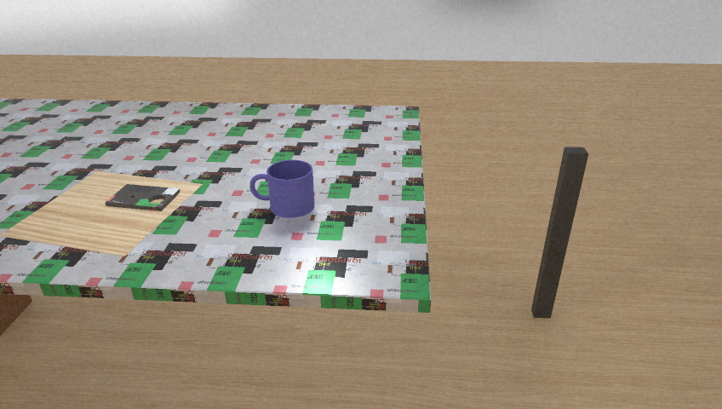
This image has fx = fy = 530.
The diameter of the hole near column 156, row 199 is 3.3 centimetres.
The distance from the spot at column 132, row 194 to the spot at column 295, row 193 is 35.5 centimetres.
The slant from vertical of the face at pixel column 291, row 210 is 0 degrees.
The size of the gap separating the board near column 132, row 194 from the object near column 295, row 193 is 17.3 centimetres.
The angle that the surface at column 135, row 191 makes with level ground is 0 degrees.
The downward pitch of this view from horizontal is 30 degrees.
